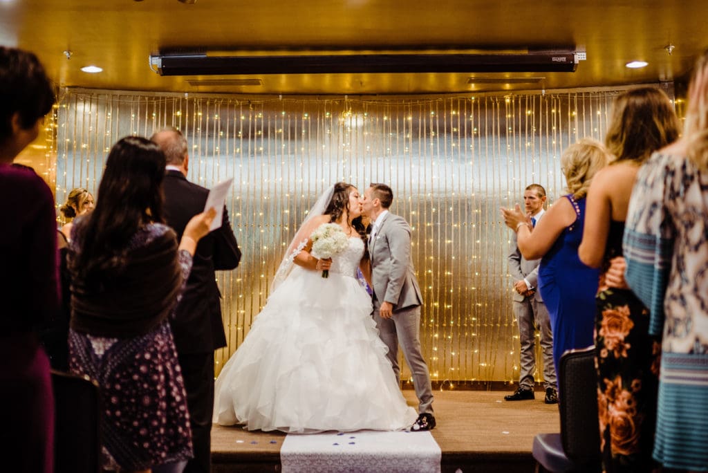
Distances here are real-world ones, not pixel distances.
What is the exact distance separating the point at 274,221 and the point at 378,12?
2.94 meters

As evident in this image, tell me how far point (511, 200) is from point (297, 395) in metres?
3.62

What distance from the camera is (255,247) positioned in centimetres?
698

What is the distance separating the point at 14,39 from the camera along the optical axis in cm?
534

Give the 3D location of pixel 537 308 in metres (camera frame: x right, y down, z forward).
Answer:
(1.68, 0.66, 5.84)

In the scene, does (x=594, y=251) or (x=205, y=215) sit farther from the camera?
(x=205, y=215)

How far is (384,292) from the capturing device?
194 inches

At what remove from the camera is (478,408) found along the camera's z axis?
18.2 feet

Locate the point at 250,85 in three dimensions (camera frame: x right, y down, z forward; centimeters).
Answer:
(-104, -152, 644)

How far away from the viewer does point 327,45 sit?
5.52 m

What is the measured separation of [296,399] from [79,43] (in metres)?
3.47

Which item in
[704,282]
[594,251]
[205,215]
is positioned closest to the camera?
[704,282]

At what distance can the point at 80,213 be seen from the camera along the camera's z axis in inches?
203

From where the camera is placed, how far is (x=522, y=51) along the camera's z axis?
5598 mm

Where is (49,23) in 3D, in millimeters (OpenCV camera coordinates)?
(-2347, -1638, 4930)

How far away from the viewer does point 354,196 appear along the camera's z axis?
533 centimetres

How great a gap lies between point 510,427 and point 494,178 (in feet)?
10.0

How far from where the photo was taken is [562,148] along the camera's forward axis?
695 cm

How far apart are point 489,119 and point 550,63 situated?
60.8 inches

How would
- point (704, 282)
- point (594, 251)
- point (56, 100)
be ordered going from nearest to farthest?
point (704, 282) → point (594, 251) → point (56, 100)

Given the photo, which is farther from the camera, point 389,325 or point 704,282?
point 389,325

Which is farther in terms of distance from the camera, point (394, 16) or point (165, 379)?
point (394, 16)

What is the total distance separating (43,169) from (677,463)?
6.67m
